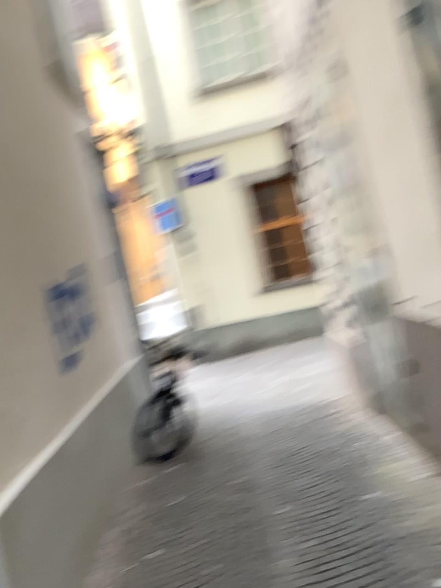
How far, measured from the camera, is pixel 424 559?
10.7 feet

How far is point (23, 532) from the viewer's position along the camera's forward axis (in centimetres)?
282

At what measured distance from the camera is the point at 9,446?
309 cm

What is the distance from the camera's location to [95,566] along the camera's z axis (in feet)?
12.7

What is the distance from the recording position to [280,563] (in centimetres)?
361

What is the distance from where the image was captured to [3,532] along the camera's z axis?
2.64 metres

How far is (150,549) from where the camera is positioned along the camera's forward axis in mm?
4053

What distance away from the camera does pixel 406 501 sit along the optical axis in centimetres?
404

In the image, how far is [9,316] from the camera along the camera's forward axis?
3.60m
